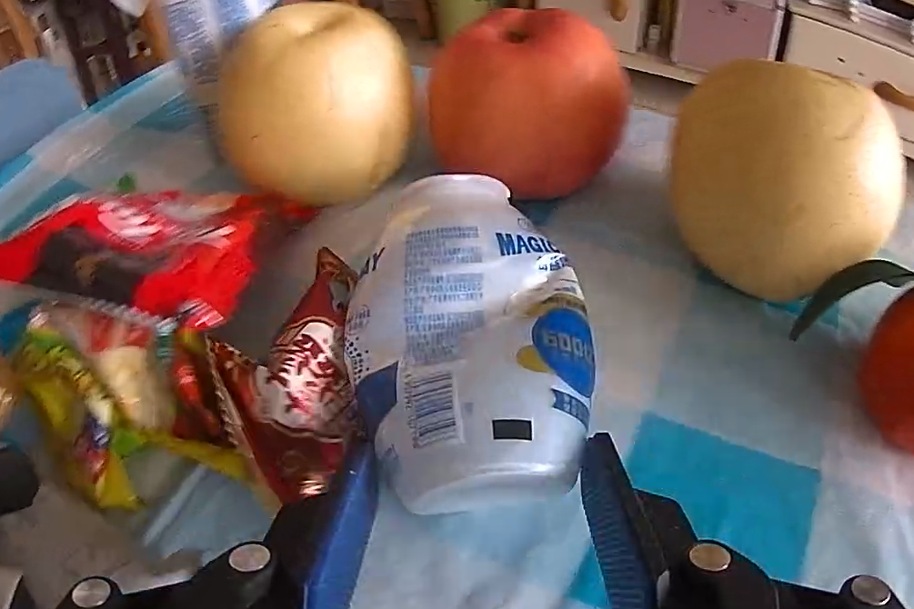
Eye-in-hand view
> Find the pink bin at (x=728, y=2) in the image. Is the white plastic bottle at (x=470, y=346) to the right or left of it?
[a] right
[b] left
b
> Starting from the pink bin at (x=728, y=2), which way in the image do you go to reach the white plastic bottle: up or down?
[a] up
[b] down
b
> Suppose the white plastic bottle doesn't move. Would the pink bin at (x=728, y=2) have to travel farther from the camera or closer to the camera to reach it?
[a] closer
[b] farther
a
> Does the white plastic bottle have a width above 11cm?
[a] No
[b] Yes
a
